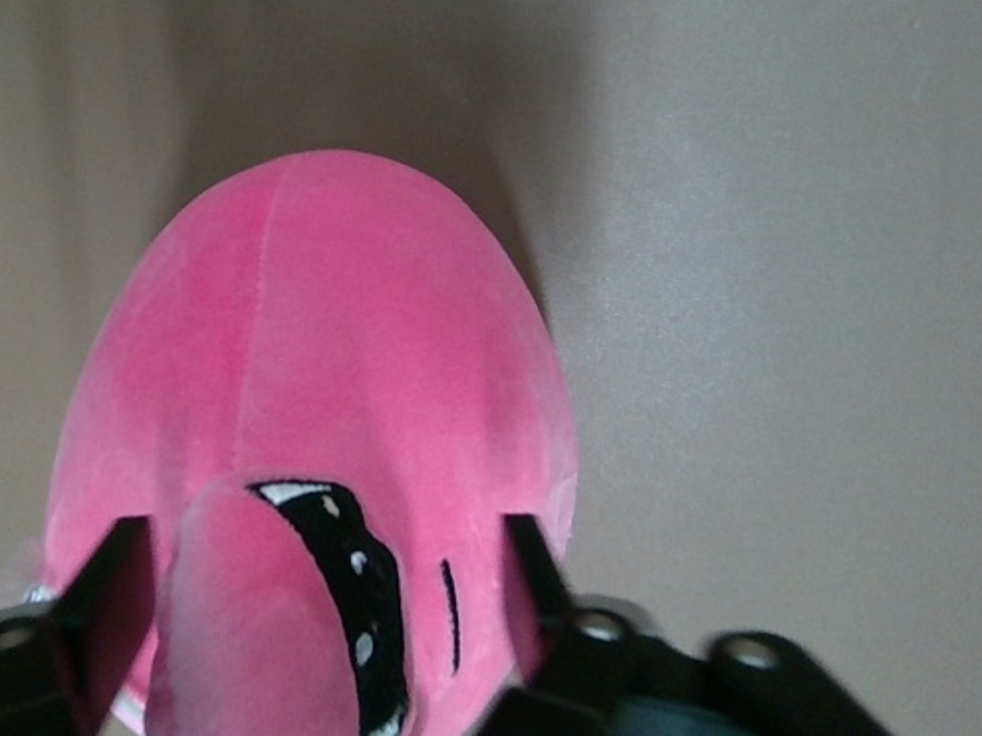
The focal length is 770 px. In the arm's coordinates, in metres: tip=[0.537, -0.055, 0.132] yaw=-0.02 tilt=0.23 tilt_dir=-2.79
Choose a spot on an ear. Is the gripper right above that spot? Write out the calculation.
Ear: pixel (250, 661)
Spot straight below the gripper: (326, 542)
Gap right in the image ≈ 0.002 m
Gap up in the image ≈ 0.010 m, ignoring height (the point only appears below the landing spot because of the viewpoint)
Image right, in the arm's axes = (cos(yaw), sin(yaw)) = (cos(-0.02), sin(-0.02)) = (1.000, -0.020)
Image up, in the arm's axes = (-sin(yaw), cos(yaw)) = (0.020, 1.000)
Move = gap right × image right + gap up × image up = 0.002 × (1.000, -0.020) + 0.010 × (0.020, 1.000) = (0.002, 0.010) m
New position = tip + move = (0.537, -0.055) + (0.002, 0.010) = (0.539, -0.045) m
Distance to move = √(0.002² + 0.010²) = 0.010 m
Lined up (within 0.02 m)? 0.010 < 0.02, so yes
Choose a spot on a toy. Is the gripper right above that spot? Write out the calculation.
Toy: pixel (322, 389)
Spot straight below the gripper: (326, 542)
Gap right in the image ≈ -0.003 m
Gap up in the image ≈ 0.031 m
Image right, in the arm's axes = (cos(yaw), sin(yaw)) = (cos(-0.02), sin(-0.02)) = (1.000, -0.020)
Image up, in the arm's axes = (-sin(yaw), cos(yaw)) = (0.020, 1.000)
Move = gap right × image right + gap up × image up = -0.003 × (1.000, -0.020) + 0.031 × (0.020, 1.000) = (-0.002, 0.031) m
New position = tip + move = (0.537, -0.055) + (-0.002, 0.031) = (0.535, -0.024) m
Distance to move = √((-0.002)² + 0.031²) = 0.031 m
Lined up (within 0.02 m)? 0.031 ≥ 0.02, so no
